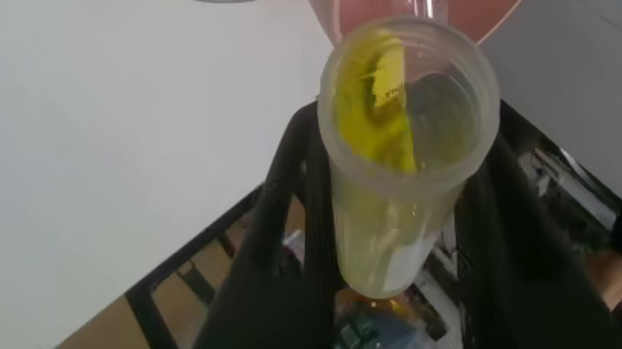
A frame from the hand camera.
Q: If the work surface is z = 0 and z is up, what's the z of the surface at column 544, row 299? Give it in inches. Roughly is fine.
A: About 8 inches.
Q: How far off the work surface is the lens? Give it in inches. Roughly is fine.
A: About 8 inches.
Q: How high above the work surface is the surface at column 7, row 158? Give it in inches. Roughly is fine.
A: About 0 inches.
